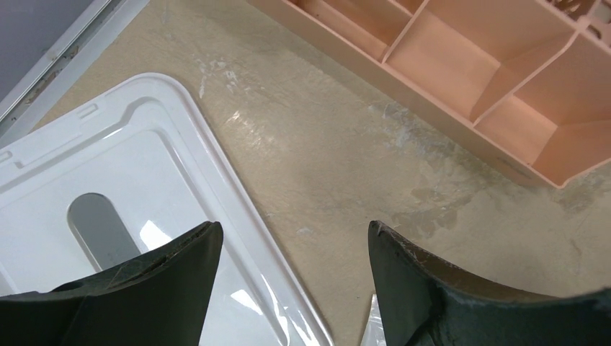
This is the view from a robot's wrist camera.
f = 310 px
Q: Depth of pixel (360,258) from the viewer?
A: 0.262 m
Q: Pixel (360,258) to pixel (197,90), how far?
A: 0.193 m
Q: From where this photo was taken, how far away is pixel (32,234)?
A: 0.232 m
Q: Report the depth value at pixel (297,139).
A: 0.254 m
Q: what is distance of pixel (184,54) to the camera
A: 0.246 m
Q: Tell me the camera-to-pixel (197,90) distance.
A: 0.248 m
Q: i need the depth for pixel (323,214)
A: 0.258 m
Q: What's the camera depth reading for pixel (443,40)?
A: 0.230 m
